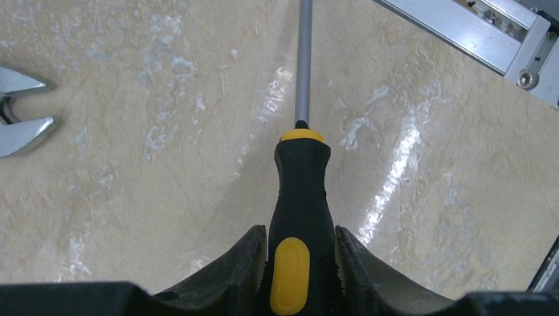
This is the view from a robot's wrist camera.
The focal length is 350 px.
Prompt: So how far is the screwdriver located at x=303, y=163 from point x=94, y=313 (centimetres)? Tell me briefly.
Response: Roughly 10.2 centimetres in a straight line.

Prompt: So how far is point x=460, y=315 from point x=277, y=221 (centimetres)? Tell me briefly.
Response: Roughly 8.9 centimetres in a straight line.

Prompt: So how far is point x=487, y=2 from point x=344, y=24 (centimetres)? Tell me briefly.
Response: Roughly 9.6 centimetres in a straight line.

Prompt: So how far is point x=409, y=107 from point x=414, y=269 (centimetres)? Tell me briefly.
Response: Roughly 8.9 centimetres in a straight line.

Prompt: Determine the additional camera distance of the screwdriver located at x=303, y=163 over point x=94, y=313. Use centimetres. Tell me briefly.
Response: Around 9.7 centimetres deeper.

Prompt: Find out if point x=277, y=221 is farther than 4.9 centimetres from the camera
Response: Yes.

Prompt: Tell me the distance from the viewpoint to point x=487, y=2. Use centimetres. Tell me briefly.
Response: About 20.1 centimetres.

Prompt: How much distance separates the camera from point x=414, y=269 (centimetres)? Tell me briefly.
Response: I'd say 18.6 centimetres.

